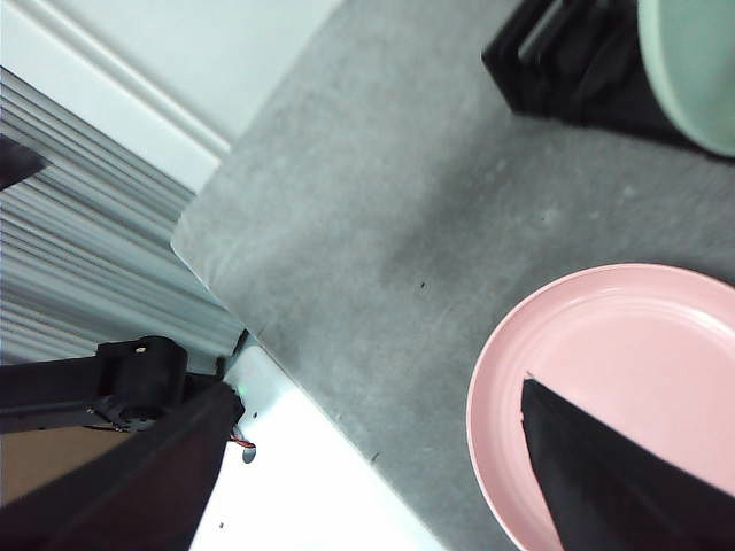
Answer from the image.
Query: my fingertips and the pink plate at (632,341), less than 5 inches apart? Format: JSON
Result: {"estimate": false}
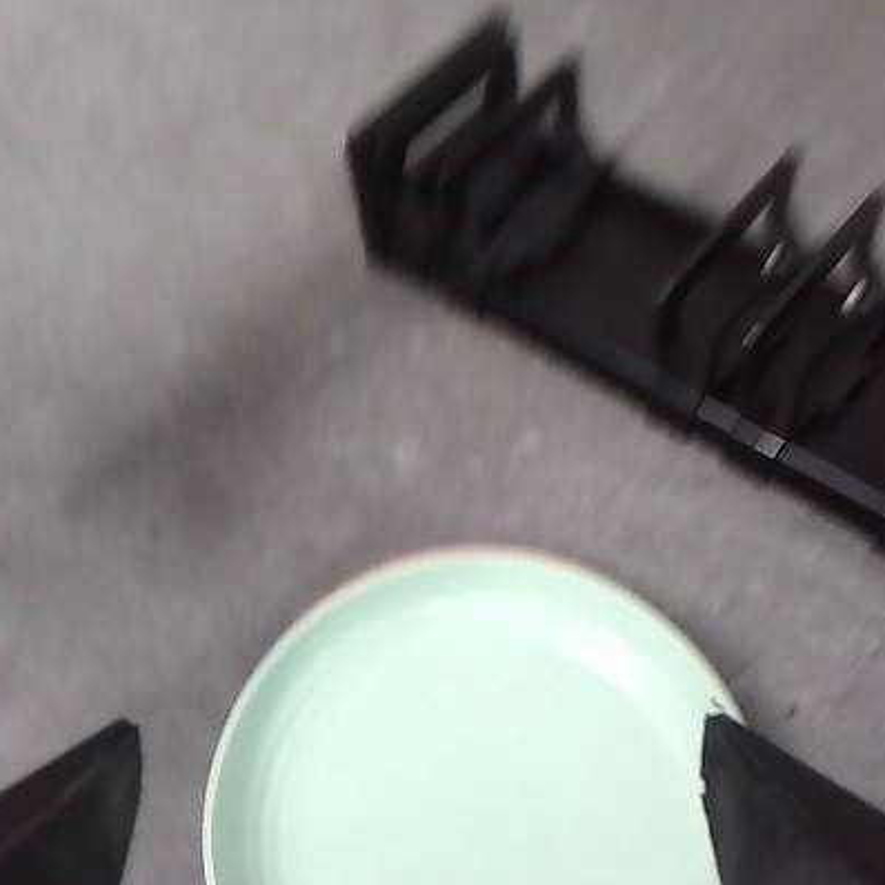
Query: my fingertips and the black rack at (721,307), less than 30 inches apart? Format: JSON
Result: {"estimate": true}
